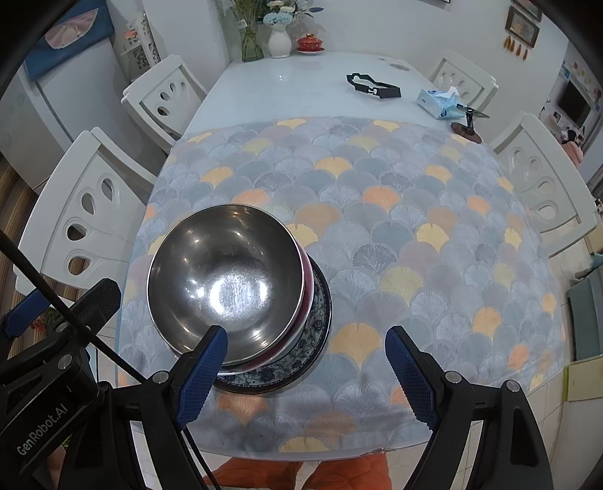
the surface at <326, 429> z-depth: 20.8 cm
farther from viewpoint the surface at <380, 345> vs the surface at <208, 235>: The surface at <380, 345>
the surface at <143, 286> distance from viewpoint: 27.2 cm
straight-line distance the surface at <297, 299> to the surface at <208, 235>: 8.8 cm
the surface at <297, 299> observed depth: 15.0 cm
measured depth of the surface at <189, 120>: 57.0 cm
the surface at <446, 364> distance from lens: 22.5 cm
